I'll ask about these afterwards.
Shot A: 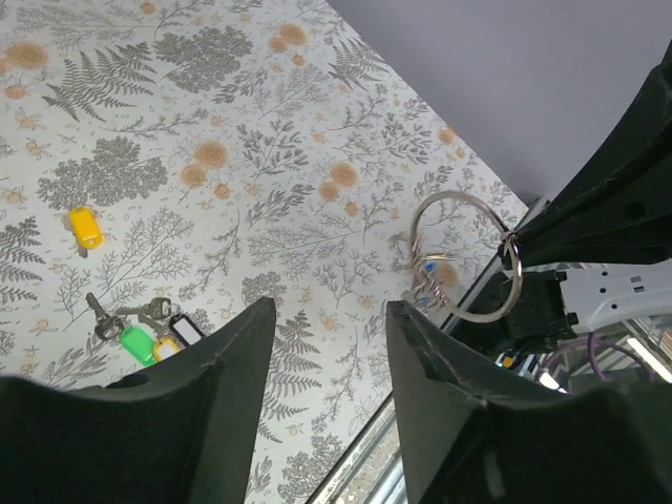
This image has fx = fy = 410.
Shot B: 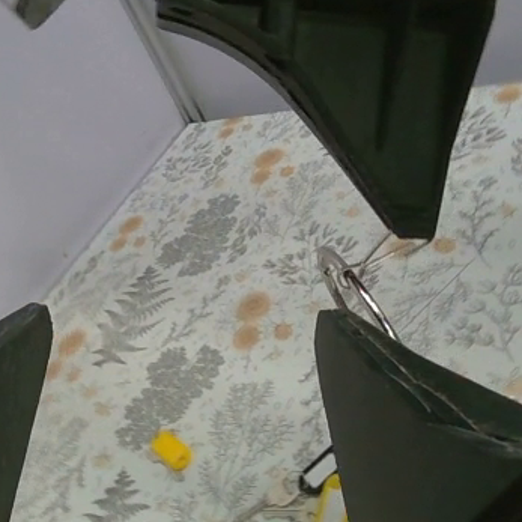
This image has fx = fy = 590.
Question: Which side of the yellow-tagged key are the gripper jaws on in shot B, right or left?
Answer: right

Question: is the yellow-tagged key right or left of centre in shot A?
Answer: left

